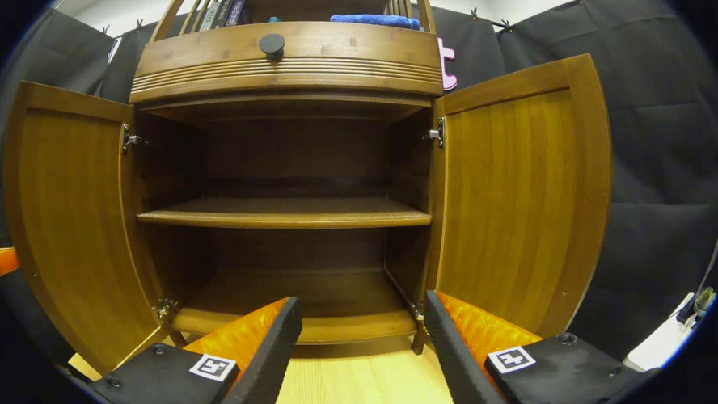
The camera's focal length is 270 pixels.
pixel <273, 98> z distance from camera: 379 mm.
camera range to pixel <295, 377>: 451 mm.
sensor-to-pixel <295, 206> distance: 586 mm.
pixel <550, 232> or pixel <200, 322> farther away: Pixel <200, 322>.
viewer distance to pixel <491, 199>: 326 mm.
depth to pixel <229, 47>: 325 mm.
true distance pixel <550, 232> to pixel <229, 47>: 550 mm.
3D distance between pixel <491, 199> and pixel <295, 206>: 418 mm.
